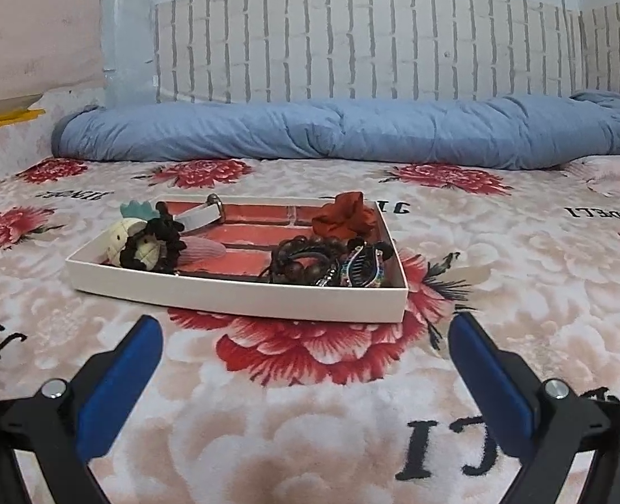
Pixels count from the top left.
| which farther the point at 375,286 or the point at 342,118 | The point at 342,118. |
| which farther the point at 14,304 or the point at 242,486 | The point at 14,304. |
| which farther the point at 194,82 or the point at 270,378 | The point at 194,82. |
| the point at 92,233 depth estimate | 449 mm. |
